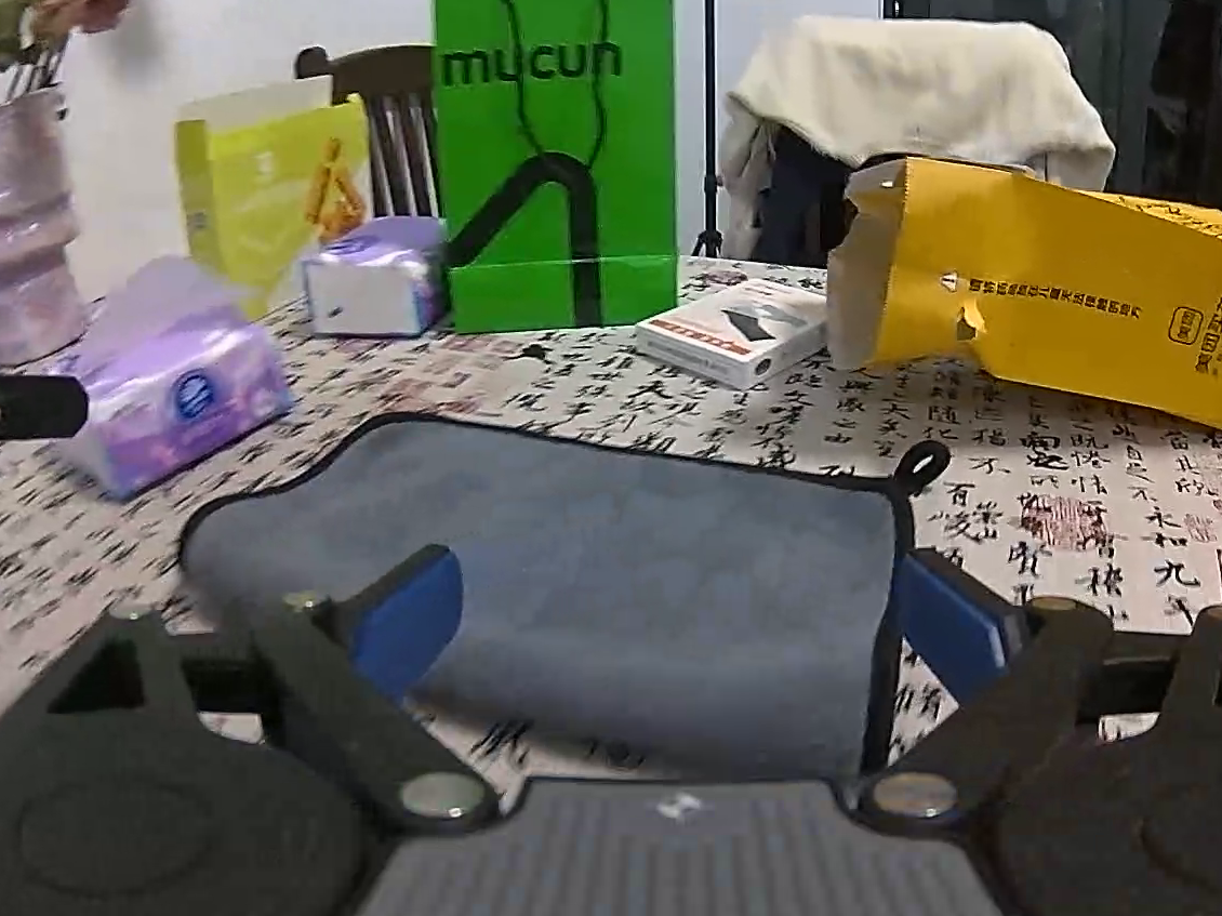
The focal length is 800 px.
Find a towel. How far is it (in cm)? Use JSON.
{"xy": [863, 89], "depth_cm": 131.7}
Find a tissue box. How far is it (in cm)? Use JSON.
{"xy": [376, 279], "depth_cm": 56.8}
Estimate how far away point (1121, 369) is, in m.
0.406
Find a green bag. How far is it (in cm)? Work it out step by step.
Pixel: (550, 60)
Edge pixels: (438, 149), (673, 142)
Size in pixels = √((673 − 438)² + (149 − 142)²) = 235 px
Real size ≈ 17.1 cm
Depth = focal length × real size / size in pixels = 800 × 17.1 / 235 = 58.2 cm
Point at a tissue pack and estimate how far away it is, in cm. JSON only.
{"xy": [178, 372], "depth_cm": 39.1}
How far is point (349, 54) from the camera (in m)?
1.030
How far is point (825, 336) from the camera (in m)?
0.553
